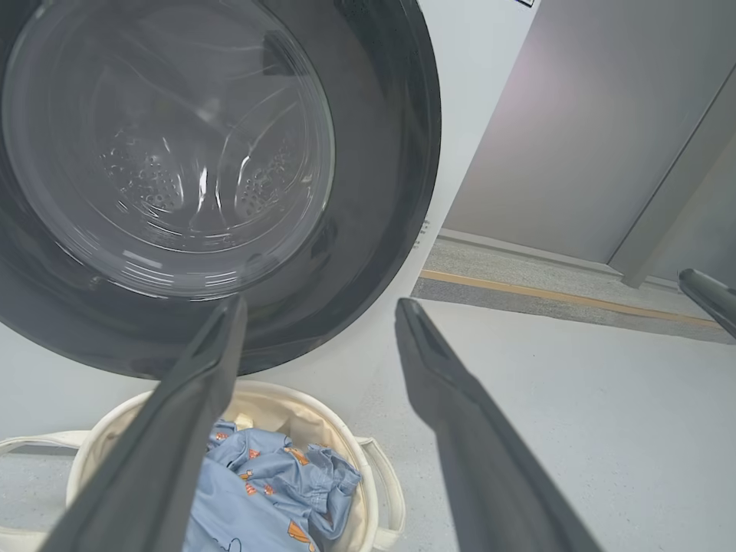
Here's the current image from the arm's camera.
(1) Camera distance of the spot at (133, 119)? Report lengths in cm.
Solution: 33 cm
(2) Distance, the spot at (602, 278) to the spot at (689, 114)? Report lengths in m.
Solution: 0.72 m
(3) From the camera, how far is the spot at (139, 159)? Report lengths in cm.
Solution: 35 cm
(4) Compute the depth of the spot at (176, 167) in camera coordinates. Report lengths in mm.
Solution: 364 mm
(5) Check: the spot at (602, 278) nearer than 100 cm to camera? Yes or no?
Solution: no
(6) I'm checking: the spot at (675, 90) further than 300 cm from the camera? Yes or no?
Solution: no
